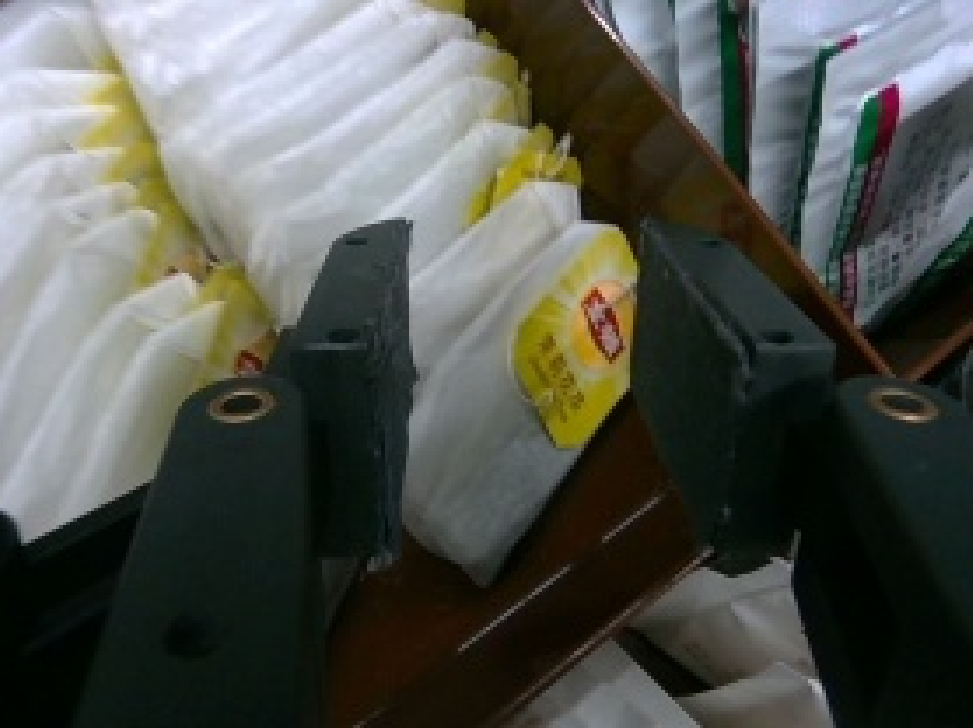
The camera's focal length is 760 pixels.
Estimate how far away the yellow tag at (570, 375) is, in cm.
12.7
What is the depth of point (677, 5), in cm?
12.1
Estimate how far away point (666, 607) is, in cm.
10.9
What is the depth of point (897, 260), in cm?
14.0
